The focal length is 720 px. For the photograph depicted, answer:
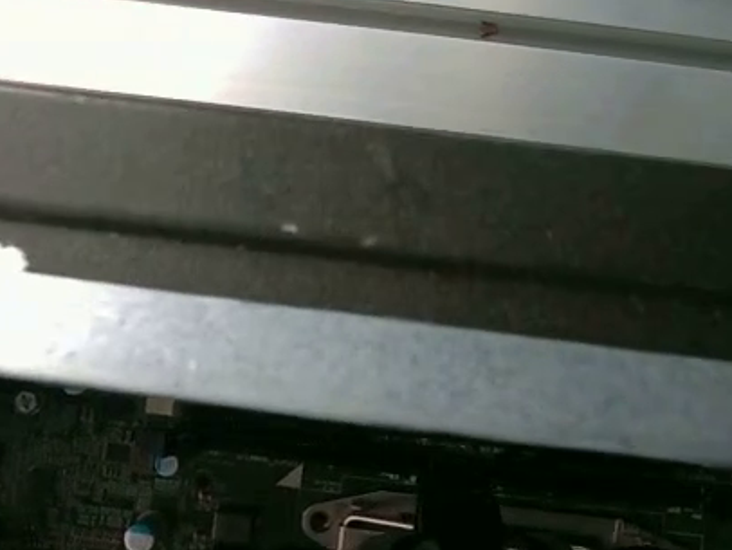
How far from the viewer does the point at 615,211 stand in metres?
0.043

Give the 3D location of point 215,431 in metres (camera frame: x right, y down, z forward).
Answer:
(-0.040, 0.041, 0.195)

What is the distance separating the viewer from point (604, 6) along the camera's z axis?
0.218 metres

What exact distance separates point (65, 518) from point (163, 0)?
0.509ft

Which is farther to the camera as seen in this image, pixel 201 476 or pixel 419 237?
pixel 201 476

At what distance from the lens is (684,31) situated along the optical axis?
21.5 cm

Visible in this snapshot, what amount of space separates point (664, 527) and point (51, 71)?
0.220 metres

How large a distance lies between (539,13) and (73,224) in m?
0.203

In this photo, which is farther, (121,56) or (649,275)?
(121,56)

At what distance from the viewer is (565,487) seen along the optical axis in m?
0.190

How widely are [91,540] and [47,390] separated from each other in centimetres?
4.1

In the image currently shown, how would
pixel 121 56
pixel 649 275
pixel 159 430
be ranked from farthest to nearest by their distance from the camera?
pixel 121 56
pixel 159 430
pixel 649 275

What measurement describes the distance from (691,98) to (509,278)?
20.2 centimetres

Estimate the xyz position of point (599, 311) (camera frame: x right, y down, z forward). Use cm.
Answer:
(1.5, 0.2, 4.4)

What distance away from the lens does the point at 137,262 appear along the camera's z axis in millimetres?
47

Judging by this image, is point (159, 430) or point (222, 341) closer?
point (222, 341)

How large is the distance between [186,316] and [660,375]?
30mm

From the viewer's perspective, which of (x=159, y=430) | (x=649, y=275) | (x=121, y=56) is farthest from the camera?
(x=121, y=56)

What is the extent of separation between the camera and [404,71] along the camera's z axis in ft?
0.724

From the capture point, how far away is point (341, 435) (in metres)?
0.194

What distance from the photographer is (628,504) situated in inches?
7.42

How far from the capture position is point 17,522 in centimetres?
19.9

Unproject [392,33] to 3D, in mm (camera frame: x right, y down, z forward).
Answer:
(8, -76, 222)
